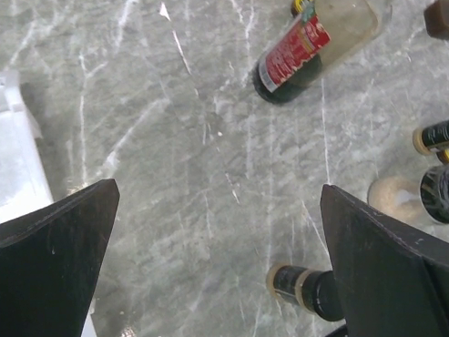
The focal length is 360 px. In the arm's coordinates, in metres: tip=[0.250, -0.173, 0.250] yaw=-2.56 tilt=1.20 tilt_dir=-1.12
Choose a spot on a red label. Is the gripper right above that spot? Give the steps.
Red label: pixel (321, 37)
Going straight down, the gripper lands at: (152, 228)
Error right in the picture: about 0.112 m
Error up in the picture: about 0.155 m
Picture right, in the arm's axes = (cos(yaw), sin(yaw)) = (cos(-2.56), sin(-2.56)) = (-0.836, -0.549)
Picture up, in the arm's axes = (-sin(yaw), cos(yaw)) = (0.549, -0.836)
Move = error right * picture right + error up * picture up = 0.112 * (-0.836, -0.549) + 0.155 * (0.549, -0.836) = (-0.009, -0.191) m
Target = tip + move = (0.250, -0.173) + (-0.009, -0.191) = (0.241, -0.364) m
Distance to move = sqrt((-0.009)^2 + (-0.191)^2) = 0.191 m
Lined up (within 0.02 m)? 0.191 >= 0.02, so no
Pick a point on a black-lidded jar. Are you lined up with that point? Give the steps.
Black-lidded jar: pixel (439, 194)
Going straight down, the gripper lands at: (152, 228)
Error right in the picture: about 0.265 m
Error up in the picture: about 0.036 m
Picture right, in the arm's axes = (cos(yaw), sin(yaw)) = (cos(-2.56), sin(-2.56)) = (-0.836, -0.549)
Picture up, in the arm's axes = (-sin(yaw), cos(yaw)) = (0.549, -0.836)
Move = error right * picture right + error up * picture up = 0.265 * (-0.836, -0.549) + 0.036 * (0.549, -0.836) = (-0.202, -0.176) m
Target = tip + move = (0.250, -0.173) + (-0.202, -0.176) = (0.048, -0.349) m
Distance to move = sqrt((-0.202)^2 + (-0.176)^2) = 0.268 m
Lined up (within 0.02 m)? 0.268 >= 0.02, so no
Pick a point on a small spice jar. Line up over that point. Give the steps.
Small spice jar: pixel (307, 288)
Going straight down, the gripper lands at: (152, 228)
Error right in the picture: about 0.125 m
Error up in the picture: about -0.051 m
Picture right, in the arm's axes = (cos(yaw), sin(yaw)) = (cos(-2.56), sin(-2.56)) = (-0.836, -0.549)
Picture up, in the arm's axes = (-sin(yaw), cos(yaw)) = (0.549, -0.836)
Move = error right * picture right + error up * picture up = 0.125 * (-0.836, -0.549) + (-0.051) * (0.549, -0.836) = (-0.132, -0.026) m
Target = tip + move = (0.250, -0.173) + (-0.132, -0.026) = (0.118, -0.199) m
Distance to move = sqrt((-0.132)^2 + (-0.026)^2) = 0.135 m
Lined up already (within 0.02 m)? 0.135 >= 0.02, so no
